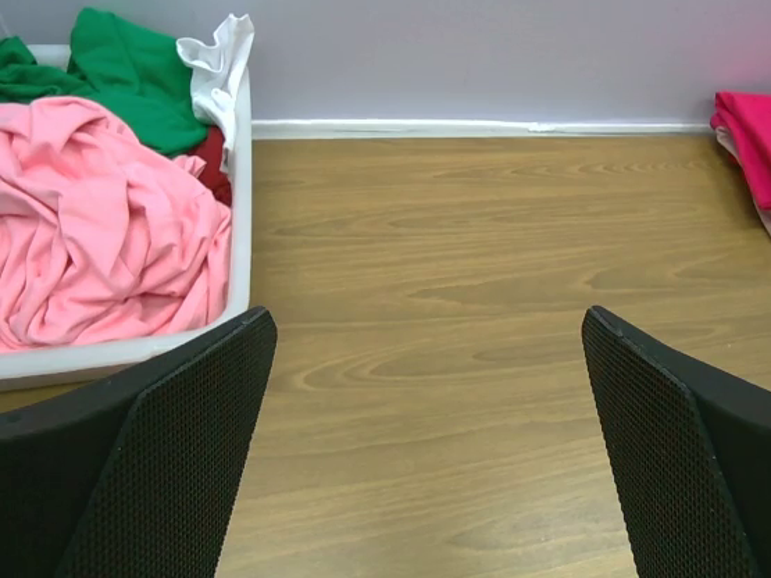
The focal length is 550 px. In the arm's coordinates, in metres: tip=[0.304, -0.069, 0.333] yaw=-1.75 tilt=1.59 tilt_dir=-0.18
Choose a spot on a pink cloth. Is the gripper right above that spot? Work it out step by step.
Pink cloth: at (115, 241)
Going straight down, the gripper lands at: (371, 565)
Offset right in the picture: about -0.197 m
Offset up in the picture: about 0.168 m
Picture right, in the arm's axes = (cos(yaw), sin(yaw)) = (cos(-1.75), sin(-1.75)) = (-0.178, -0.984)
Picture up, in the arm's axes = (-sin(yaw), cos(yaw)) = (0.984, -0.178)
Move = offset right * picture right + offset up * picture up = -0.197 * (-0.178, -0.984) + 0.168 * (0.984, -0.178) = (0.200, 0.164) m
Target = tip + move = (0.304, -0.069) + (0.200, 0.164) = (0.504, 0.095) m
Length of the move = sqrt(0.200^2 + 0.164^2) = 0.259 m
Lined up (within 0.02 m)? 0.259 >= 0.02, so no
